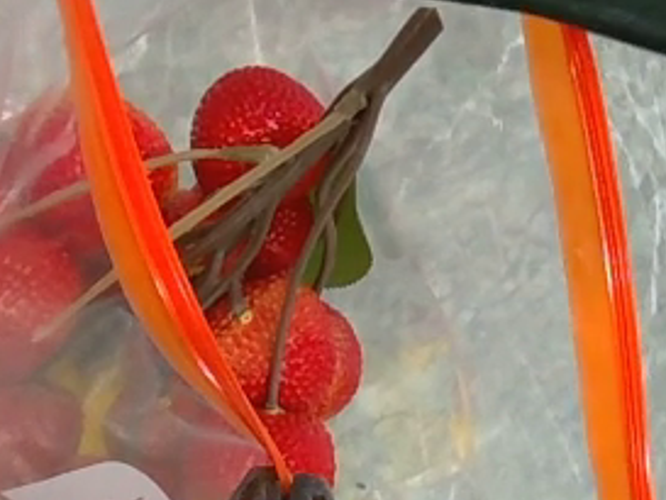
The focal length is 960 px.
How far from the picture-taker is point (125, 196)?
0.137 m

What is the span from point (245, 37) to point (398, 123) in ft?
0.302

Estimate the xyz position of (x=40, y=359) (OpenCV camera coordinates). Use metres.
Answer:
(-0.066, 0.025, 0.214)

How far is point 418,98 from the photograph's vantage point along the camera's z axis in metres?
0.518

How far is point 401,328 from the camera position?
18.34 inches

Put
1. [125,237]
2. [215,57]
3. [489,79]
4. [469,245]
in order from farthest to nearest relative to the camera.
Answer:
1. [489,79]
2. [469,245]
3. [215,57]
4. [125,237]

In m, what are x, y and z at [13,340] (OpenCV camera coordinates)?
(-0.073, 0.021, 0.216)

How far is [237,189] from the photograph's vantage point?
20.7cm

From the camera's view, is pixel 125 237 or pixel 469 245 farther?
pixel 469 245

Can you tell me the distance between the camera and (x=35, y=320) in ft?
0.699

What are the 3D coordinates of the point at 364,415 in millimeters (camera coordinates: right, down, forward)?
(15, 77, 438)

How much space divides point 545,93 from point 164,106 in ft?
0.869

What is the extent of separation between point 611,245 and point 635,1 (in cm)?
8.1

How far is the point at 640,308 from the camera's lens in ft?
1.909

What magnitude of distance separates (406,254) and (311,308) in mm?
246

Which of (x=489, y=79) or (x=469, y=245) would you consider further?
(x=489, y=79)

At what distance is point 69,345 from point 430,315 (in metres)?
0.290

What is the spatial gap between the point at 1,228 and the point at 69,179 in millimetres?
19

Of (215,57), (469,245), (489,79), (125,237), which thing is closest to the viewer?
(125,237)

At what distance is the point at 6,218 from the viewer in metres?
0.218

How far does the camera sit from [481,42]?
562 mm

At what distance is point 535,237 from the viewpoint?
543 millimetres
